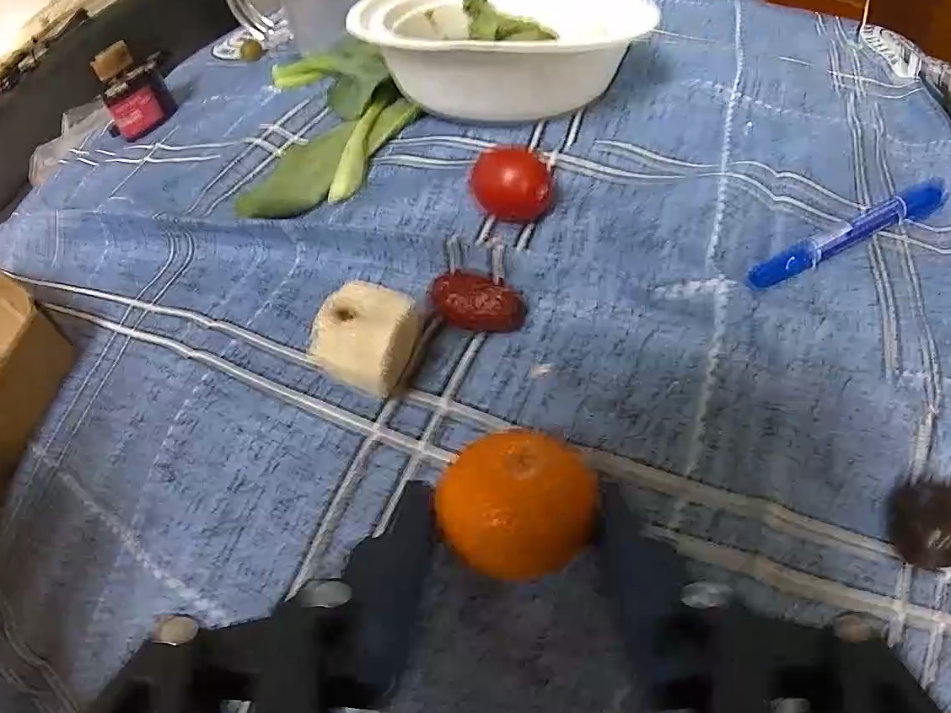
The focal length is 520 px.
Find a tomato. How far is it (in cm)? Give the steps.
Position in the image: (509, 184)
Opposite edges: (469, 184), (554, 184)
Size in pixels = 554 − 469 = 85 px
Physical size ≈ 3.1 cm
Distance = focal length × physical size ÷ size in pixels = 520 × 3.1 ÷ 85 = 19.0 cm
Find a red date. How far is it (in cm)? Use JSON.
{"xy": [475, 302], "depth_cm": 15.5}
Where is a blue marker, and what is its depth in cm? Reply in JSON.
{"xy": [845, 234], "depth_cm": 16.0}
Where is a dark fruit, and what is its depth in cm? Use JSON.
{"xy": [934, 524], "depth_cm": 9.1}
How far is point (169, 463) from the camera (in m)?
0.15
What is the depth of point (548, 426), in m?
0.14
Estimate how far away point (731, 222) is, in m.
0.17
